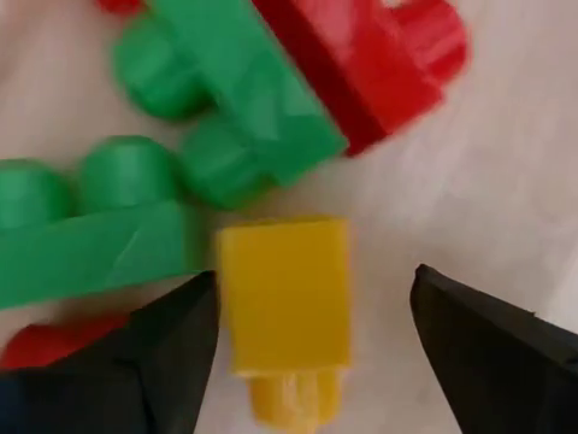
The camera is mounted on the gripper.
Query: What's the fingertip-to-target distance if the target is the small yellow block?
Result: Around 0.7 in
